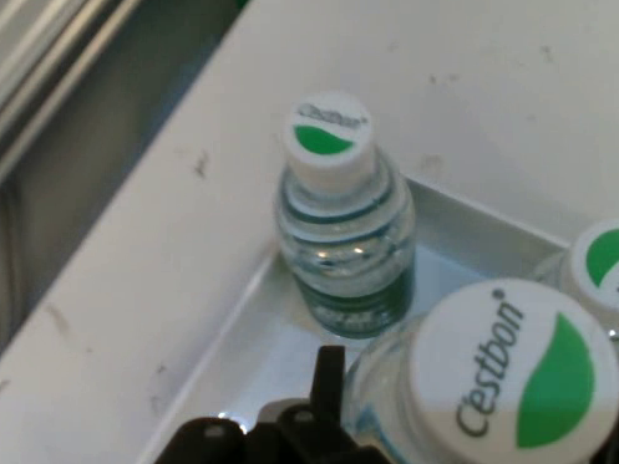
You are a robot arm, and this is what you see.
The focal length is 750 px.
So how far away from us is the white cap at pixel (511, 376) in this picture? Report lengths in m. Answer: About 0.14 metres.
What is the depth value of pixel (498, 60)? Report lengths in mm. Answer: About 488 millimetres.
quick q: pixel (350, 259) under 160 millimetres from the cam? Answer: No.
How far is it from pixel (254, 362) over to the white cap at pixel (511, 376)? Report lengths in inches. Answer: About 11 inches.
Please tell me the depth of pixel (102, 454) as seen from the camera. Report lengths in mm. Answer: About 420 millimetres.
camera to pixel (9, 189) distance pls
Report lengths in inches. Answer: About 28 inches.
